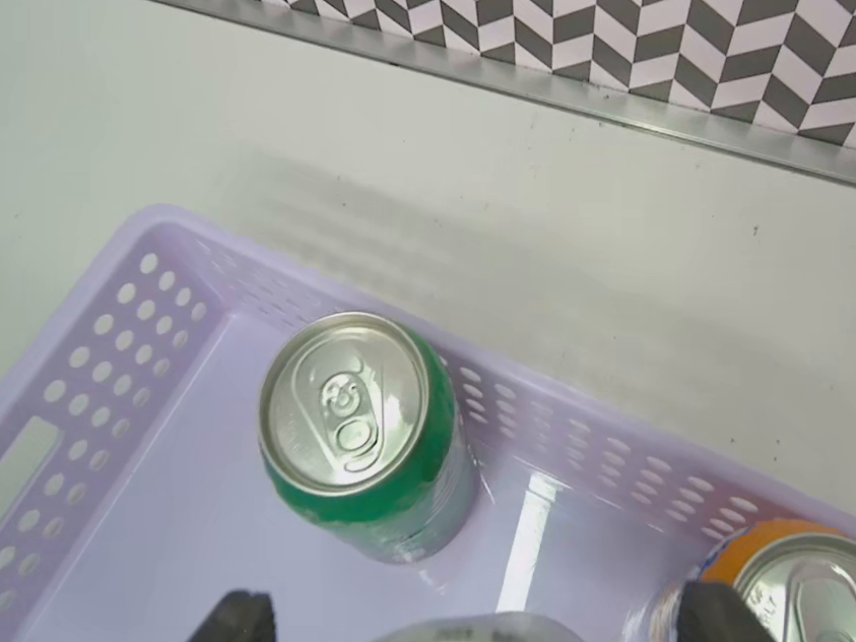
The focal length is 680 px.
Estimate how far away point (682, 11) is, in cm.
34.7
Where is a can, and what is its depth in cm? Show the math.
Position in the image: (359, 430)
Opposite edges: (266, 469), (457, 412)
Span in the image = sqrt((457 - 266)**2 + (469 - 412)**2) = 199 px
True span ~ 6.1 cm
Depth = focal length * true span / span in the image = 680 * 6.1 / 199 = 20.8 cm
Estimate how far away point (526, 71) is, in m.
0.420
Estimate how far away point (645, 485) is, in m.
0.263
